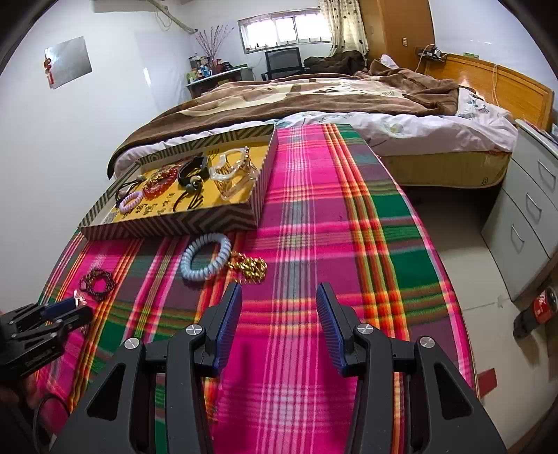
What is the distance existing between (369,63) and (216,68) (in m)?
1.896

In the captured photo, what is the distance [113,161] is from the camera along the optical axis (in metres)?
0.755

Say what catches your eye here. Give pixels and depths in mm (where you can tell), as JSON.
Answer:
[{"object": "plaid cloth", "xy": [314, 217], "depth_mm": 209}, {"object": "brown blanket", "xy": [314, 91]}, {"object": "pale blue coil hair tie", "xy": [206, 258]}]

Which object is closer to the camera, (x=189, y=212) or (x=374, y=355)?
(x=374, y=355)

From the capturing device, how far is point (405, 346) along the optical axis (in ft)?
0.224

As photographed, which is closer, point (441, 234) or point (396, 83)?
point (441, 234)

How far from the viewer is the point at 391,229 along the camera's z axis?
17.9 centimetres

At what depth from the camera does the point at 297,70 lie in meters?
2.060

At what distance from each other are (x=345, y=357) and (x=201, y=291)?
0.445 feet

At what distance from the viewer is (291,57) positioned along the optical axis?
196.5 cm

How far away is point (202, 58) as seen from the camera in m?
2.003

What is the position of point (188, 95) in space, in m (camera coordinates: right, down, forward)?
(-1.103, -1.708, 2.079)

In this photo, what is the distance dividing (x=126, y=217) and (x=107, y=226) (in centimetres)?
5.8

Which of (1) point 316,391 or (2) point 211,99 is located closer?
(1) point 316,391

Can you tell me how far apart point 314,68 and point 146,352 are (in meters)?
2.626

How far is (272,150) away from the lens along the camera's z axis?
29.0 cm

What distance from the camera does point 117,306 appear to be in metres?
0.168

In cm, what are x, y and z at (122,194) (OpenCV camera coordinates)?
(-29.9, -7.6, 32.9)
